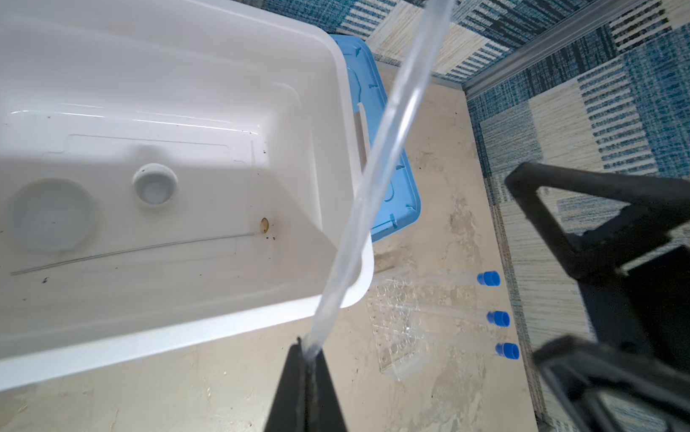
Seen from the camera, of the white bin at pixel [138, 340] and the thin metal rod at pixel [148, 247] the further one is the thin metal rod.
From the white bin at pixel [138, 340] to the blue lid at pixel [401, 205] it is 0.436 m.
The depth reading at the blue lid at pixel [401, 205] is 0.520 m.
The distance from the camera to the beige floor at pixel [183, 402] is 0.296 m.
